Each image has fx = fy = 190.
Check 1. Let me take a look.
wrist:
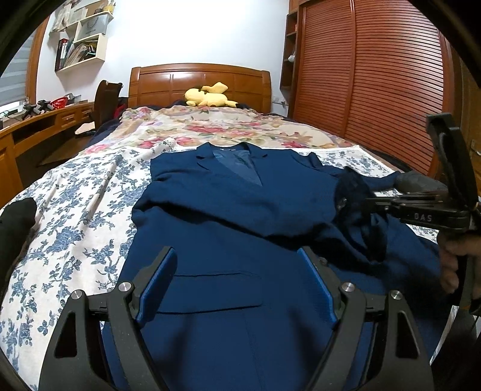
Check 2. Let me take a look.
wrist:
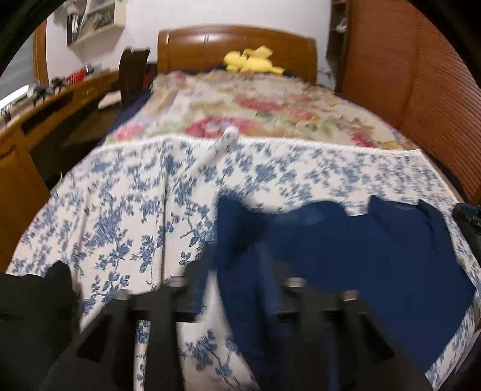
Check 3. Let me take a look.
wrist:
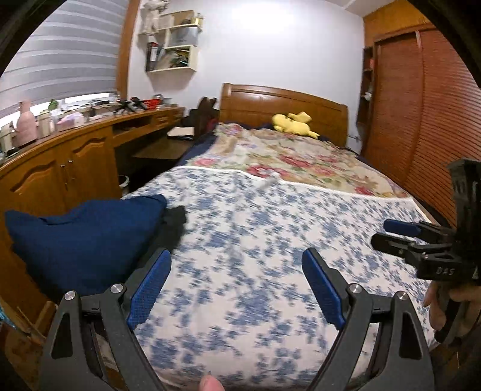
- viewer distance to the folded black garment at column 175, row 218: 39.0 cm
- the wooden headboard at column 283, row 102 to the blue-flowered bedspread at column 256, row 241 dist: 167.2 cm
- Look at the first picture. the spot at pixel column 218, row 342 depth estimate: 11.1 cm
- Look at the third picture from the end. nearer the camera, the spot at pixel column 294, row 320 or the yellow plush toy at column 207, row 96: the spot at pixel column 294, row 320
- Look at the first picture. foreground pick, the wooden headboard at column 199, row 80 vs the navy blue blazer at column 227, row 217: the navy blue blazer
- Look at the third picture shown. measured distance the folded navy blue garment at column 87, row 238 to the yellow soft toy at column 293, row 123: 174.0 cm
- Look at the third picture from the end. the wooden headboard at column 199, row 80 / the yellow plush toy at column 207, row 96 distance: 25.4 cm
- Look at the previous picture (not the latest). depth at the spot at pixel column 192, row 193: 30.0 cm
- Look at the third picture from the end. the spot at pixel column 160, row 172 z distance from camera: 35.0 cm
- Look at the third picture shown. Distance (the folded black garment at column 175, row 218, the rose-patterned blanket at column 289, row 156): 95.9 cm
